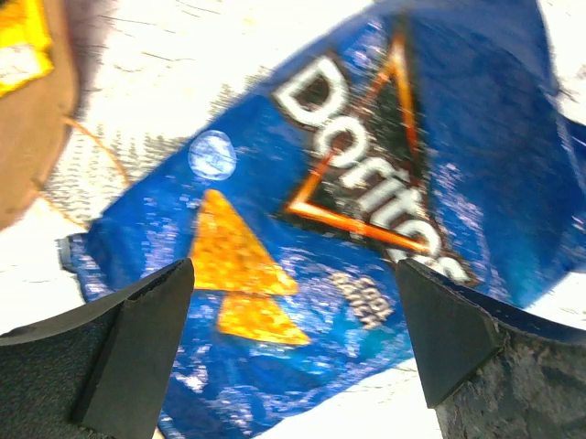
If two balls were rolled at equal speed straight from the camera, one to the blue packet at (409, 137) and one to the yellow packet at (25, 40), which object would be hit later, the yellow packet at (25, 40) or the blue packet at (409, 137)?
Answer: the yellow packet
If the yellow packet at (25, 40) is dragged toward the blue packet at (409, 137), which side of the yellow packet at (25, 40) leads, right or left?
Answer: right
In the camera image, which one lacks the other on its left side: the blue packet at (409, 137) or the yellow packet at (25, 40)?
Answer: the yellow packet
